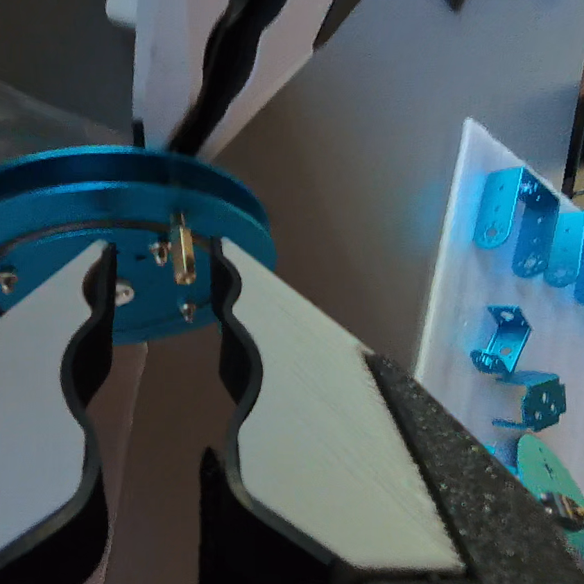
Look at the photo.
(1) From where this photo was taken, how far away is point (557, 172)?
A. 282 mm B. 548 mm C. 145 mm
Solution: B. 548 mm
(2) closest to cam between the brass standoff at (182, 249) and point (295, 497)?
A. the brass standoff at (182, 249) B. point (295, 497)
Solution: B. point (295, 497)
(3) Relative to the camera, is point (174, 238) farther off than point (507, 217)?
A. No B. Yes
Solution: A. No
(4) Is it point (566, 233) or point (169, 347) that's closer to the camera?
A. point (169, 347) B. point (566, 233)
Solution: A. point (169, 347)
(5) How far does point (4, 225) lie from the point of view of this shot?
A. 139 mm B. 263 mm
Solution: A. 139 mm
